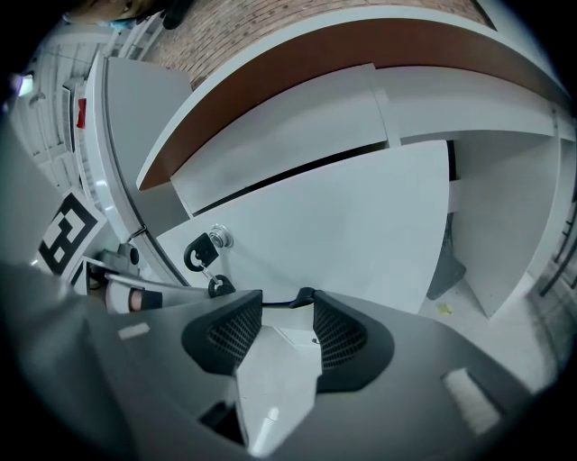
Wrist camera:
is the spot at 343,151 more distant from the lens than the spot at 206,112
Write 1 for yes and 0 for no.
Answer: 1
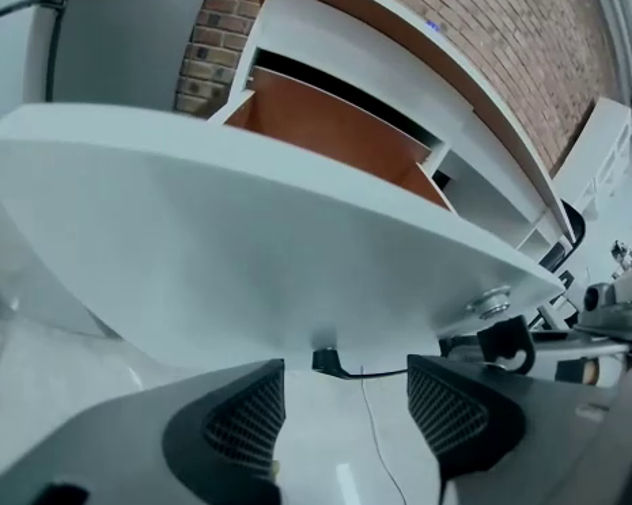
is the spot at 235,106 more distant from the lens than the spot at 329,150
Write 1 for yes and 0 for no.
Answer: 0
